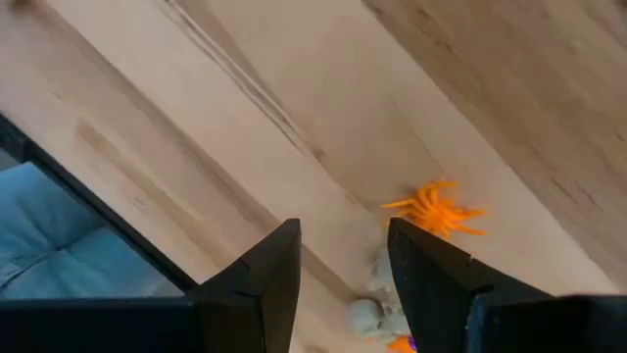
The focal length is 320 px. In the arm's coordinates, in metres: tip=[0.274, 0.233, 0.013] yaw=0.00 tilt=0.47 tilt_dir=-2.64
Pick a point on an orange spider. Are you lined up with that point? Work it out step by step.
Orange spider: at (437, 208)
Where the gripper would land: (364, 201)
Offset right in the picture ≈ 0.026 m
Offset up in the picture ≈ 0.005 m, after correcting for the viewing angle (in raw pixels, the point is below the landing spot)
Picture right, in the arm's axes = (cos(yaw), sin(yaw)) = (cos(0.00), sin(0.00)) = (1.000, 0.000)
Picture up, in the arm's axes = (-sin(yaw), cos(yaw)) = (0.000, 1.000)
Move = offset right * picture right + offset up * picture up = 0.026 * (1.000, 0.000) + 0.005 * (0.000, 1.000) = (0.026, 0.005) m
New position = tip + move = (0.274, 0.233) + (0.026, 0.005) = (0.300, 0.238) m
Length of the move = sqrt(0.026^2 + 0.005^2) = 0.026 m
Lined up (within 0.02 m)? 0.026 >= 0.02, so no
